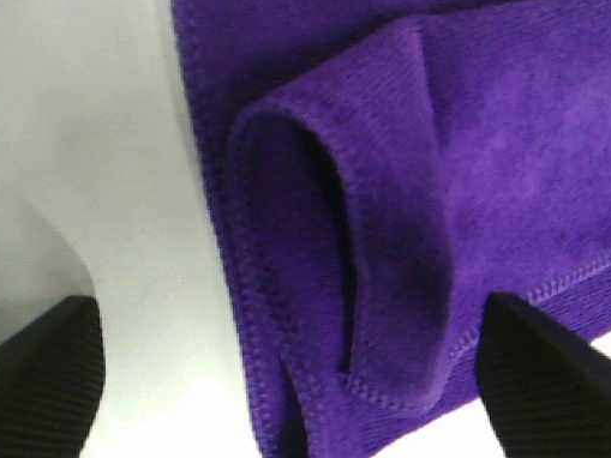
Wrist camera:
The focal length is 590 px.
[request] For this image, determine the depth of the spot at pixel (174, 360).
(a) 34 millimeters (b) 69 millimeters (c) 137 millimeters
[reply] (c)
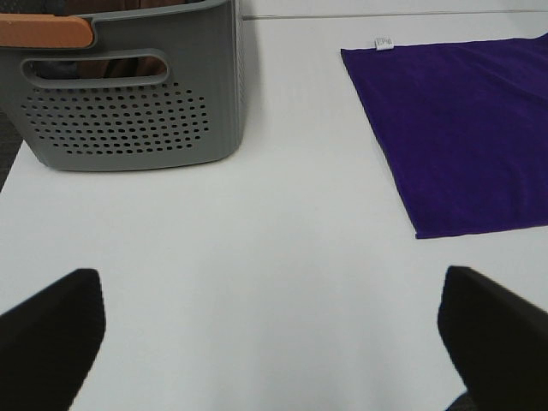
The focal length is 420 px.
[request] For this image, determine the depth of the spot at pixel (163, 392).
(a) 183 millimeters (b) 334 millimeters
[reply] (b)
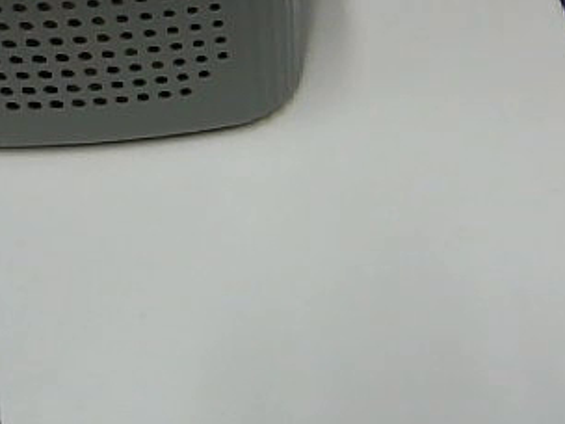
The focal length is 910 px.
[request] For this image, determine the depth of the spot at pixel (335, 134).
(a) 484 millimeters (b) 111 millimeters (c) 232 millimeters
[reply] (a)
